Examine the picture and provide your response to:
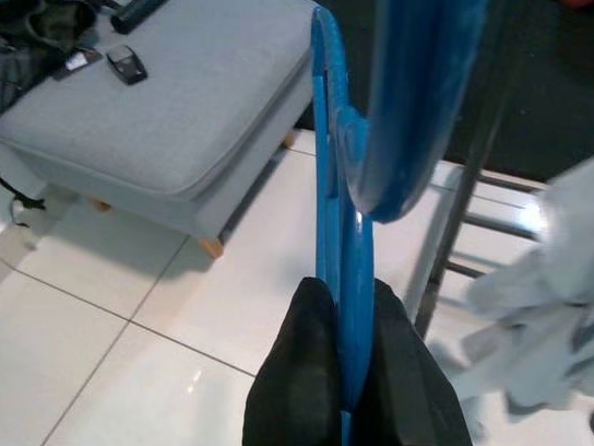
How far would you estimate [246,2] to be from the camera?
0.868 metres

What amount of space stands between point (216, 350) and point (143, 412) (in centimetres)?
16.3

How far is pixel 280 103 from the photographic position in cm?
83.3

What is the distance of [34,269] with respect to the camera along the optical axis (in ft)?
3.210

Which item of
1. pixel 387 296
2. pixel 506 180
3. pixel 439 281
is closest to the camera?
pixel 387 296

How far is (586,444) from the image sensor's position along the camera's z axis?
0.669m

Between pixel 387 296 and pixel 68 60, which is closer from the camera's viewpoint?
pixel 387 296

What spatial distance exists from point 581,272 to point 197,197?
0.529 metres

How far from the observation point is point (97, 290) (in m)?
0.929

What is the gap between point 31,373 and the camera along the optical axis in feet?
2.735

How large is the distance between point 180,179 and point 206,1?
17.64 inches

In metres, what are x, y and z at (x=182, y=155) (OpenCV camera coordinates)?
(-0.166, -0.097, 0.645)

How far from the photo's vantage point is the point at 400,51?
0.275ft

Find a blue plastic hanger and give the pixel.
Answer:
(334,195)

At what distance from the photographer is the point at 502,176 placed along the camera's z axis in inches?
38.54

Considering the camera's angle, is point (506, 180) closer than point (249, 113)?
No

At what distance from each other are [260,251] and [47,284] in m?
0.467

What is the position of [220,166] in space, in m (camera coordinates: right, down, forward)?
(-0.119, -0.086, 0.687)
